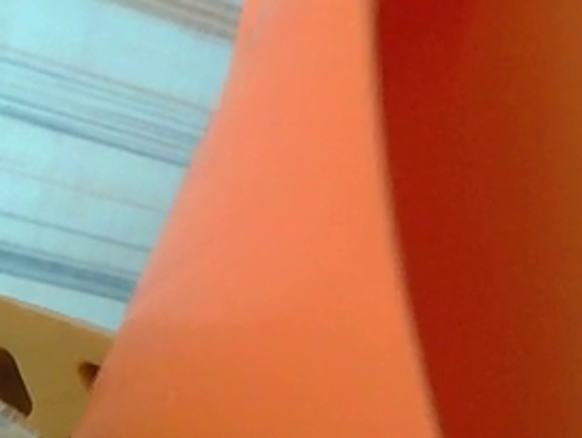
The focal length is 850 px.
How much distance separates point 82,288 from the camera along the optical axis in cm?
68.4

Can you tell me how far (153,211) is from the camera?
691 millimetres

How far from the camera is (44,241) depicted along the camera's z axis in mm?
677

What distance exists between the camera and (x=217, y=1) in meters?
0.694

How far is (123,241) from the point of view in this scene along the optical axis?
688mm

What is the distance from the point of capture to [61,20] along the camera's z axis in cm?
67.5

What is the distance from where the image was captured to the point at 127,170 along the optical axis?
687 millimetres

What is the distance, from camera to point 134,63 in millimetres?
685

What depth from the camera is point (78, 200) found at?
68.1 centimetres
